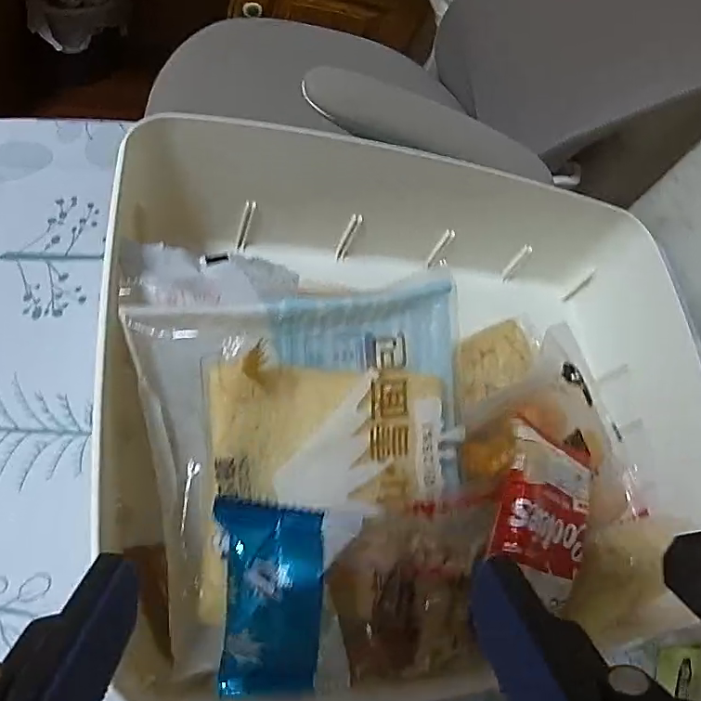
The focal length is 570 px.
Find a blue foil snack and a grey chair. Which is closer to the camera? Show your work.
Blue foil snack: pixel (270, 595), depth ≈ 18.4 cm
Grey chair: pixel (578, 21), depth ≈ 47.6 cm
Comparison: 18.4 < 47.6
Closer: blue foil snack
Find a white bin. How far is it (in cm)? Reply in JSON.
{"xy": [664, 308], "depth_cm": 29.5}
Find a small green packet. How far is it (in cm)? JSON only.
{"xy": [677, 665], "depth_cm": 28.2}
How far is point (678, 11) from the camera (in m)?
0.361
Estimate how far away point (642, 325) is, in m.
0.315
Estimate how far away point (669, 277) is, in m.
0.291
